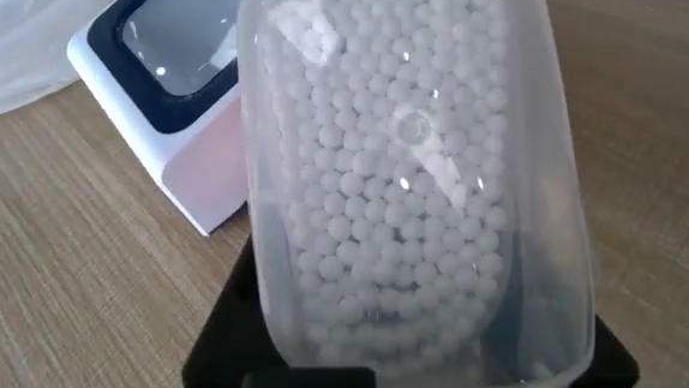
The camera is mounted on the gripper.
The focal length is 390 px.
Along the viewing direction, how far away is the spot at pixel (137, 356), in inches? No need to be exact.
The camera is 6 inches from the spot at pixel (137, 356).

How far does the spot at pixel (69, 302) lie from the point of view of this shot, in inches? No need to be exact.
Looks like 7 inches.

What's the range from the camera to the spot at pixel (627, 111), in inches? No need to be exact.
It's about 7 inches away.

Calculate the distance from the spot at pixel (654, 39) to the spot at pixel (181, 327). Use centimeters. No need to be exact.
Straight line: 26 centimeters.

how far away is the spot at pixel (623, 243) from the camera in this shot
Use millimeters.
It's about 148 millimeters away.

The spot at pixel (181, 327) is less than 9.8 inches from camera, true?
Yes.

